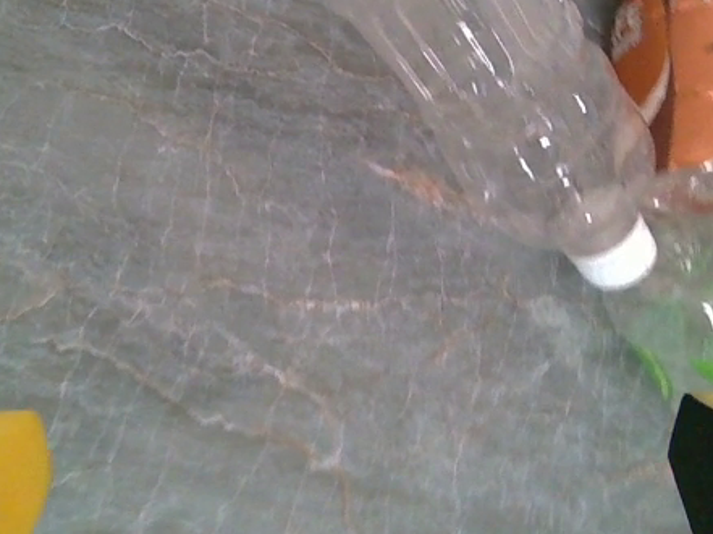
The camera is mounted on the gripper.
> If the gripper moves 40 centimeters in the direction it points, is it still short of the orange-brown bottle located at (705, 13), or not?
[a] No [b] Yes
a
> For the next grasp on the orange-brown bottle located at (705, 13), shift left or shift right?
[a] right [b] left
a
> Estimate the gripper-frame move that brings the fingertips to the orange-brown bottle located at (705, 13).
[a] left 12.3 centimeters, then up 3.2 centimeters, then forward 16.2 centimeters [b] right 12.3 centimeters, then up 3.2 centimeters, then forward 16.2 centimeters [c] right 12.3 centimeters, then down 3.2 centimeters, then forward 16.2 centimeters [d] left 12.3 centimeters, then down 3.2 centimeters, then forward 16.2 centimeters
b
